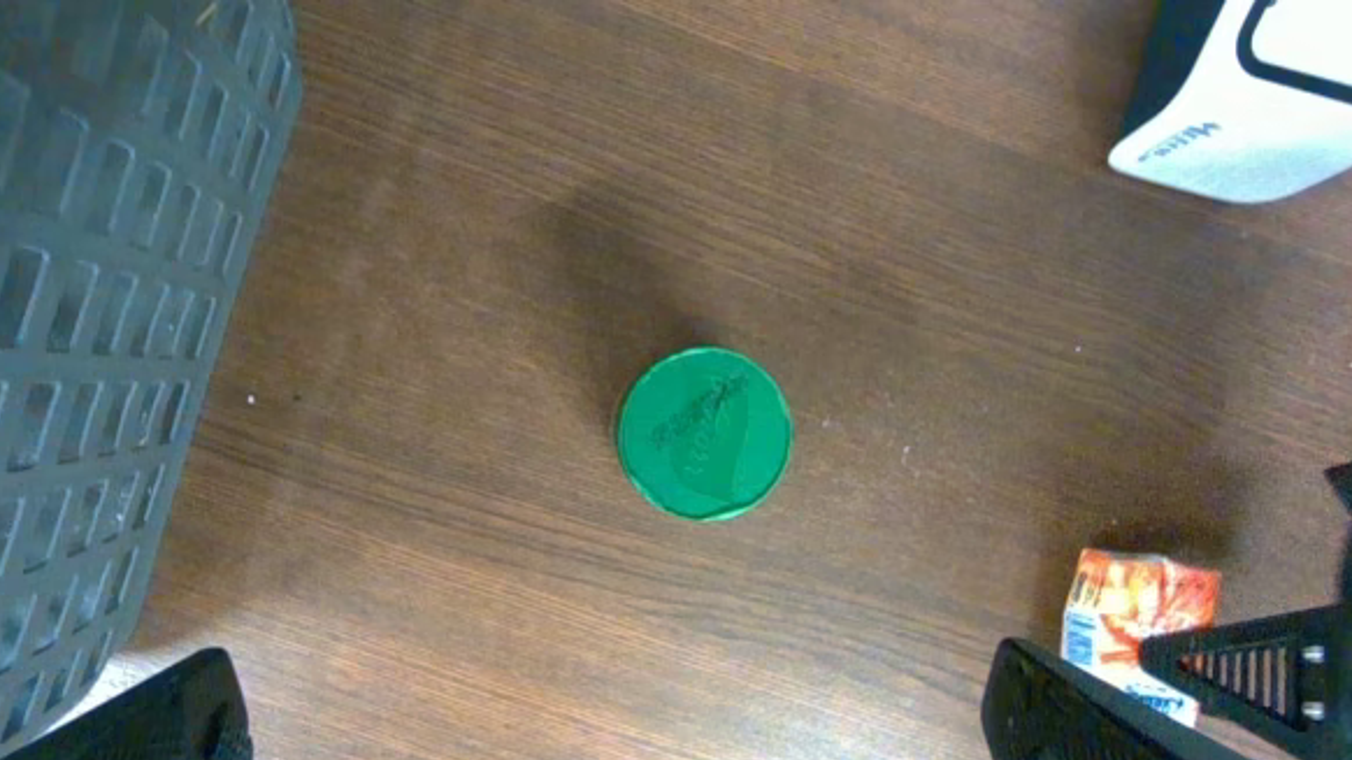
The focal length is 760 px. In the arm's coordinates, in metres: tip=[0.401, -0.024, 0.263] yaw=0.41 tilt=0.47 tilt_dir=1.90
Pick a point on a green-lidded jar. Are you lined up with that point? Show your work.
Green-lidded jar: at (702, 417)
Going straight down, the gripper lands at: (597, 497)
Offset right in the picture ≈ 0.039 m
Offset up in the picture ≈ 0.037 m
Picture right, in the arm's axes = (cos(yaw), sin(yaw)) = (cos(0.41), sin(0.41)) = (0.917, 0.399)
Picture up, in the arm's axes = (-sin(yaw), cos(yaw)) = (-0.399, 0.917)
Move = offset right * picture right + offset up * picture up = 0.039 * (0.917, 0.399) + 0.037 * (-0.399, 0.917) = (0.021, 0.049) m
Goal = tip + move = (0.401, -0.024) + (0.021, 0.049) = (0.422, 0.025) m
Distance to move = sqrt(0.021^2 + 0.049^2) = 0.053 m
Lined up (within 0.02 m)? 0.053 >= 0.02, so no
